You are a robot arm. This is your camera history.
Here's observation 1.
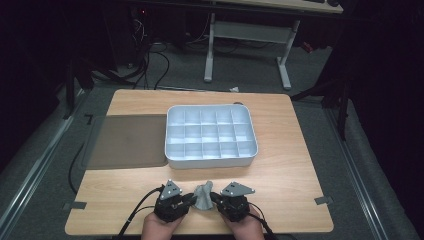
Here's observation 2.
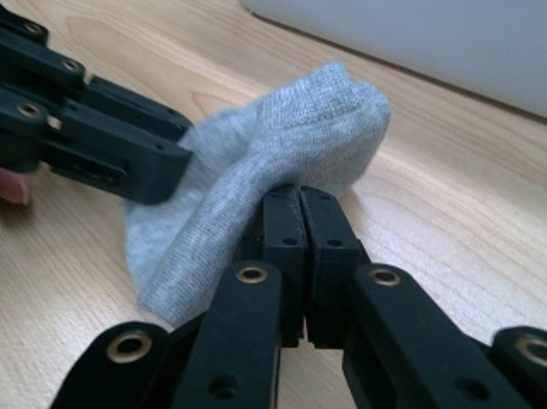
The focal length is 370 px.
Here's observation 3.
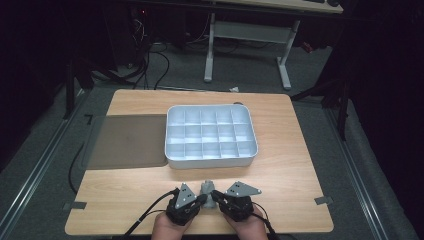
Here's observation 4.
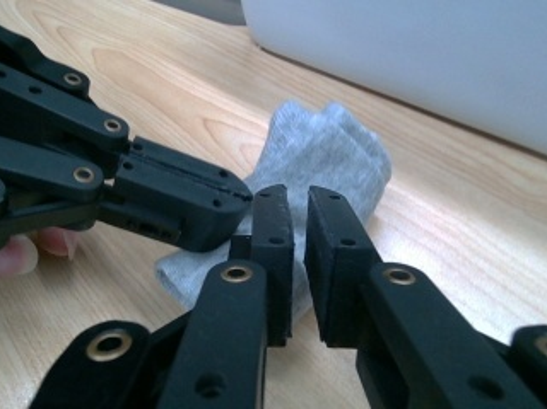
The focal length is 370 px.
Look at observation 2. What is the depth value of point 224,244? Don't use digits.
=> nine centimetres
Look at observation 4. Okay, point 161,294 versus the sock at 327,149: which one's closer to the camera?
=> the sock at 327,149
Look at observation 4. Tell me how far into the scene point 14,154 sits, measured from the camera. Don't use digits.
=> nine centimetres
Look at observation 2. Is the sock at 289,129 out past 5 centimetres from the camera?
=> yes
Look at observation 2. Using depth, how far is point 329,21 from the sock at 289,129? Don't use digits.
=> twelve centimetres
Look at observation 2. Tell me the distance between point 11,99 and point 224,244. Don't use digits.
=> seven centimetres
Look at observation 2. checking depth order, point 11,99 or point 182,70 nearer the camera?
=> point 11,99
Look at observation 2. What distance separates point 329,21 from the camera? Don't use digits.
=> eighteen centimetres
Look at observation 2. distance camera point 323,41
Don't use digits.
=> twenty centimetres
